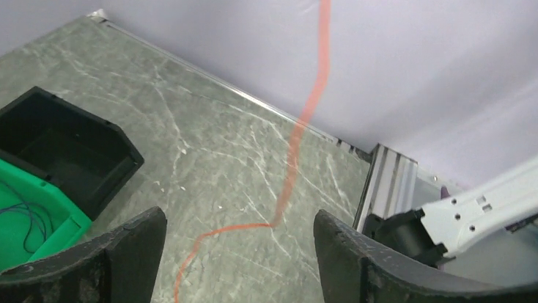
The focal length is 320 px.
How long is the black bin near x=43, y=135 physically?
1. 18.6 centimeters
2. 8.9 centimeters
1.

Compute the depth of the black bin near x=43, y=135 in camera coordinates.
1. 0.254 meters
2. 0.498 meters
2.

